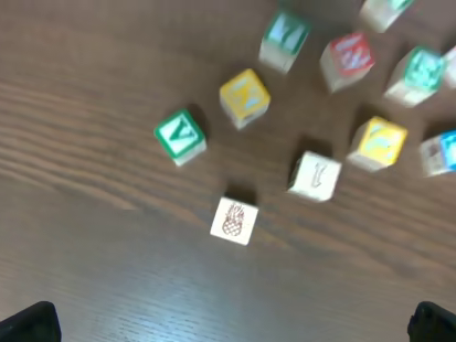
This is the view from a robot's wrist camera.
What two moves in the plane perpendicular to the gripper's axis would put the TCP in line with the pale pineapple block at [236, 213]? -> 5 mm right, 61 mm down
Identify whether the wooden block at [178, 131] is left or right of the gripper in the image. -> left
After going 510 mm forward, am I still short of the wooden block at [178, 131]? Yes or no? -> no
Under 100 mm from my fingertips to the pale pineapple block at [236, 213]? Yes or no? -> no
